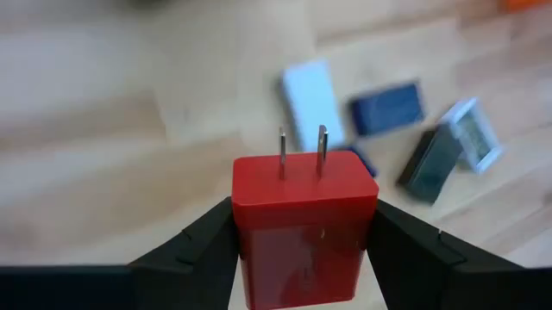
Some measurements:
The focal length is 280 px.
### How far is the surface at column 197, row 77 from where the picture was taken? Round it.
roughly 19 cm

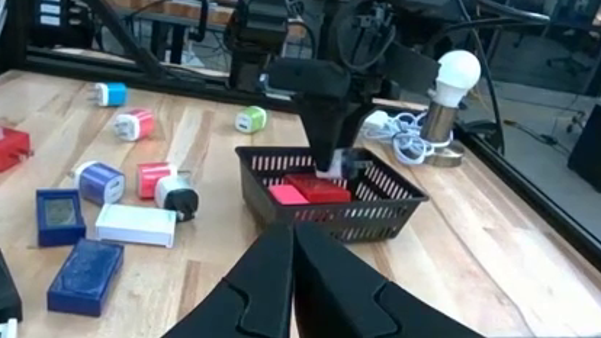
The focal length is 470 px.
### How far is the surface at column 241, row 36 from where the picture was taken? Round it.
roughly 68 cm

